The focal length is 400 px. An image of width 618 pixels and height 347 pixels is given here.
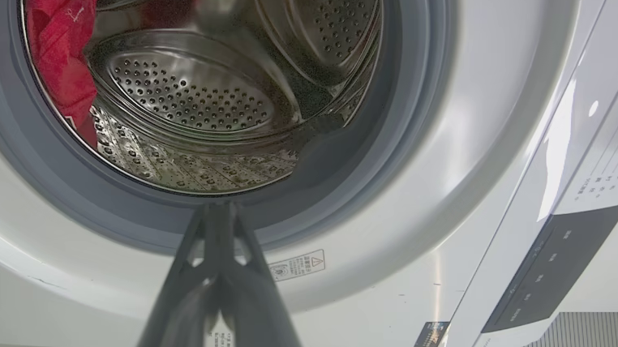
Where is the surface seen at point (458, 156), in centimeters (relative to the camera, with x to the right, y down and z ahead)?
(11.2, -1.3, 33.7)

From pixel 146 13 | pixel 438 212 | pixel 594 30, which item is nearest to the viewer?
pixel 594 30

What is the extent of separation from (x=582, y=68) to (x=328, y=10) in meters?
0.396

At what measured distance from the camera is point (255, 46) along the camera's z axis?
25.53 inches

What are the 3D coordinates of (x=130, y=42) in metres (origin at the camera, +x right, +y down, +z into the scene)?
(-0.289, -0.216, 0.618)

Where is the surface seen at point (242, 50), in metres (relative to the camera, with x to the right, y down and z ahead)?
(-0.108, -0.200, 0.651)

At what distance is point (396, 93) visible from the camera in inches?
11.93

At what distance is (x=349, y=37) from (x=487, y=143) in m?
0.359

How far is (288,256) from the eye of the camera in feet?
1.237

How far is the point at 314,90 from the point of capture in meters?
0.690

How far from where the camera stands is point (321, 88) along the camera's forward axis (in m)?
0.687

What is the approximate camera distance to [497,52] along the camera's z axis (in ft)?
0.978

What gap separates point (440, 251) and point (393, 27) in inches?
7.59

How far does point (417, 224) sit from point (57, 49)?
1.151 ft

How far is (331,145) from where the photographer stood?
380 millimetres

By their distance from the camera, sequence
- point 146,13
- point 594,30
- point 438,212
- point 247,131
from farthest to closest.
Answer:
point 247,131 → point 146,13 → point 438,212 → point 594,30

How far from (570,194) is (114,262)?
398 mm

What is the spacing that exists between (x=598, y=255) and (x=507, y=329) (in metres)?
0.110

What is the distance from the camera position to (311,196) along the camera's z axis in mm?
360

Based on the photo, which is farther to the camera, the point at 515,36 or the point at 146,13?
the point at 146,13

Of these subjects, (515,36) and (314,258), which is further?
(314,258)

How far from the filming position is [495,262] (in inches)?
15.19

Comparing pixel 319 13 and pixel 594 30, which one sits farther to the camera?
pixel 319 13
